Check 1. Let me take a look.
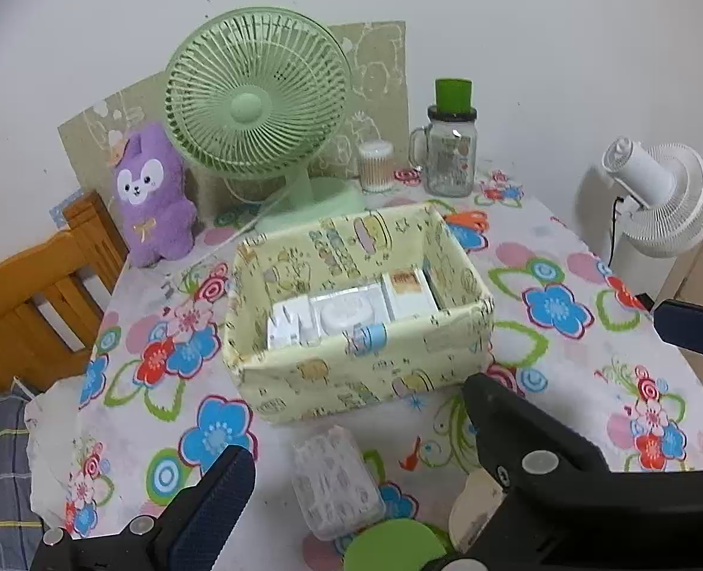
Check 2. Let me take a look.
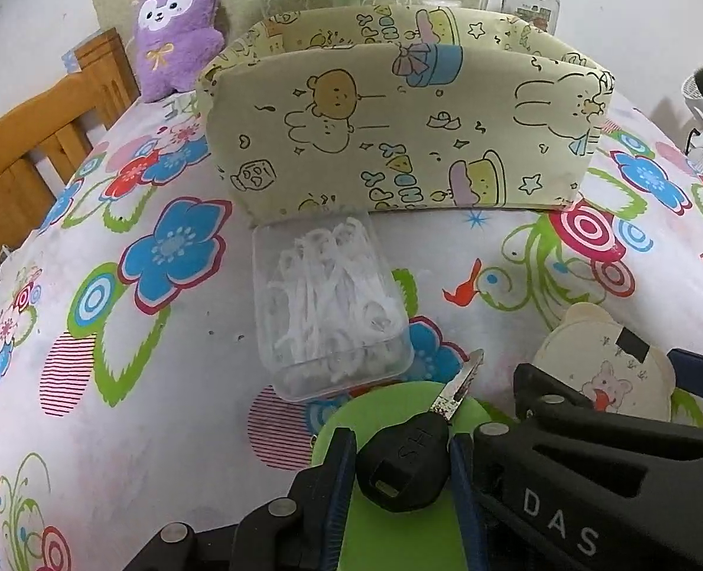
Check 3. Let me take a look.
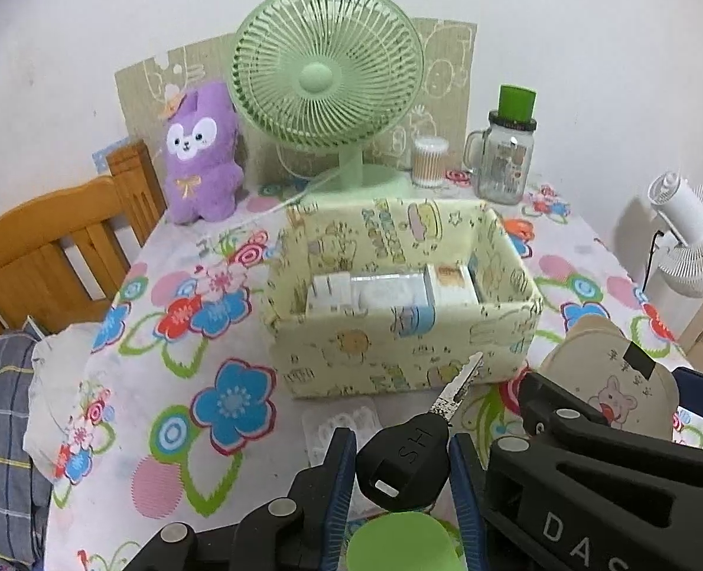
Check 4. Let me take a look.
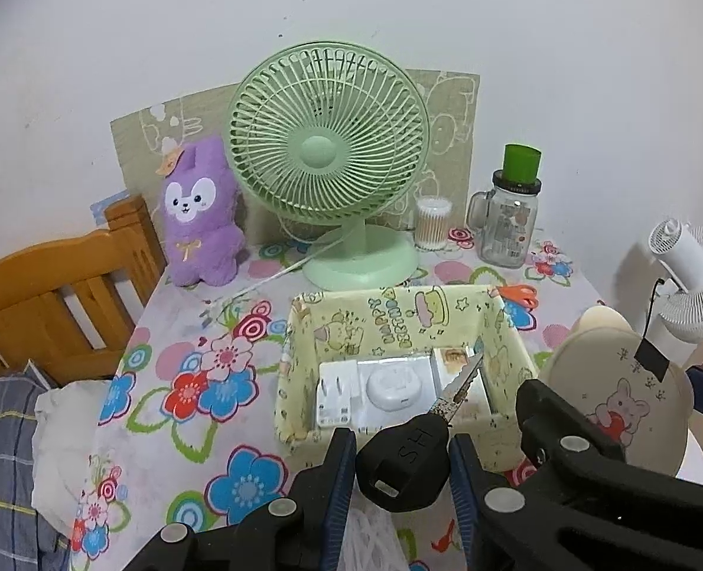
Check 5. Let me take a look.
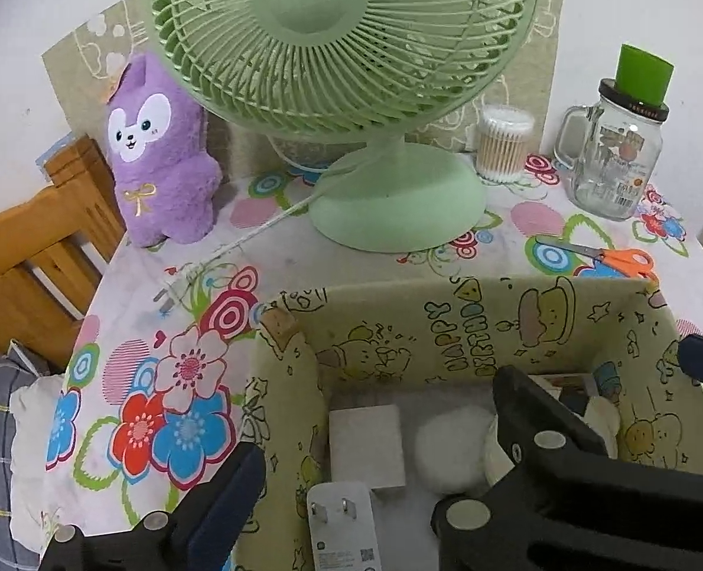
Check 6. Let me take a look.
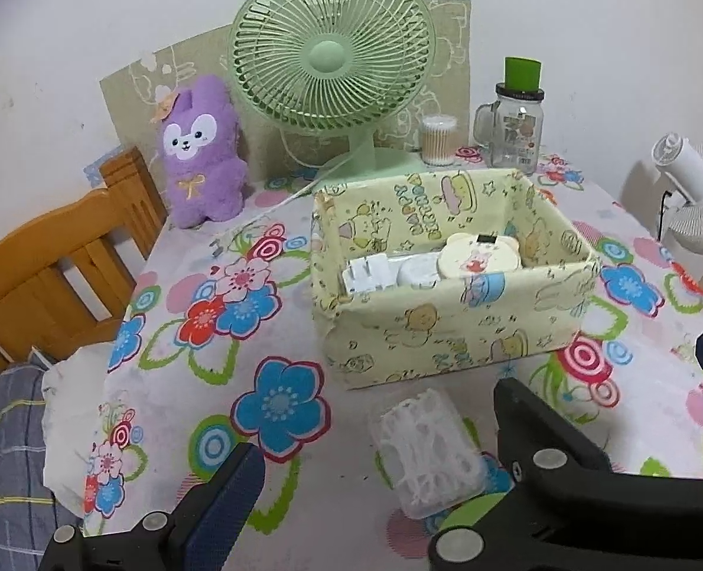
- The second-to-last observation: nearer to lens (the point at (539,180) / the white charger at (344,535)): the white charger at (344,535)
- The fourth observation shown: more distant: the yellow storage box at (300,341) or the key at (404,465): the yellow storage box
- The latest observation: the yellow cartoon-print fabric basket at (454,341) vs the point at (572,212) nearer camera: the yellow cartoon-print fabric basket at (454,341)
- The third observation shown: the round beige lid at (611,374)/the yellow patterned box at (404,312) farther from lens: the yellow patterned box
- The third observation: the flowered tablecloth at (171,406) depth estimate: 30 centimeters
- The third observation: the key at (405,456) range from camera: 11 centimeters
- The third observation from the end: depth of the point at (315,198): 38 centimeters
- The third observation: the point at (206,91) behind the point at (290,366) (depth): 23 centimeters
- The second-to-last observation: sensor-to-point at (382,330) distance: 17 centimeters
